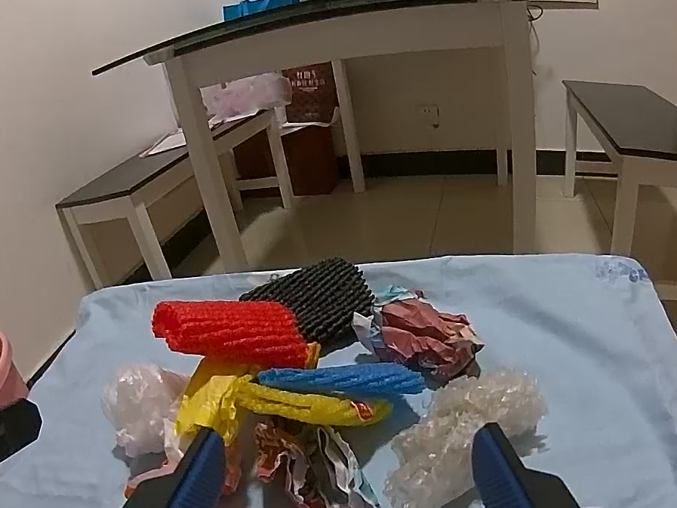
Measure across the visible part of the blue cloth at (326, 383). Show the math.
True size: about 8.6 cm
Edges: (272, 387), (423, 377)
Apparent size = sqrt((423 - 272)^2 + (387 - 377)^2) = 151 px
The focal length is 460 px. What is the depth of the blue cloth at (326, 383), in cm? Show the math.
Distance = focal length * true size / apparent size = 460 * 8.6 / 151 = 26.2 cm
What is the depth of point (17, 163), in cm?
93.1
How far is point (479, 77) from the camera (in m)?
1.639
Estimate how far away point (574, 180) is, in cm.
170.5
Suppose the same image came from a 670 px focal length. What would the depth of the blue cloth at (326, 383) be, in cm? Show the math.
Distance = focal length * true size / apparent size = 670 * 8.6 / 151 = 38.2 cm
